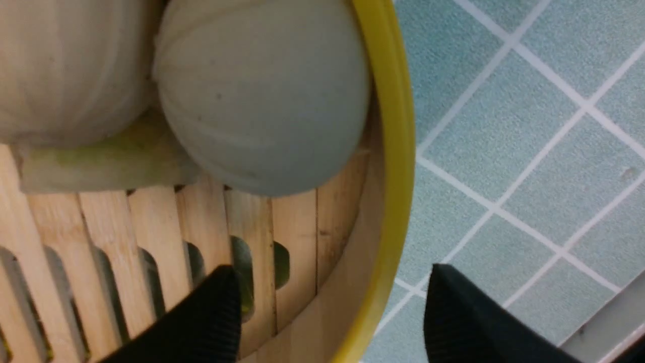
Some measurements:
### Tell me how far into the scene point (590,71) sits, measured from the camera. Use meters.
0.152

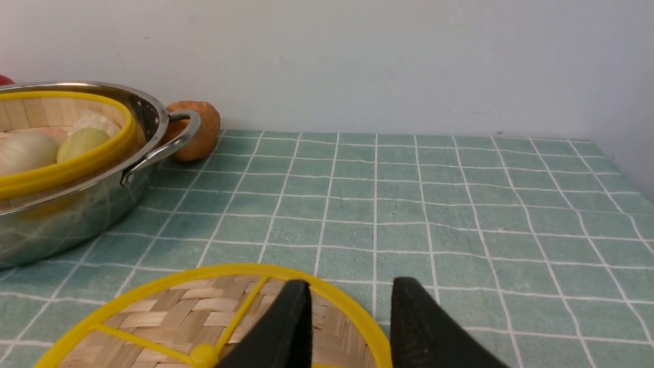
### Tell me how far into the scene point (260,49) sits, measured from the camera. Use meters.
0.535

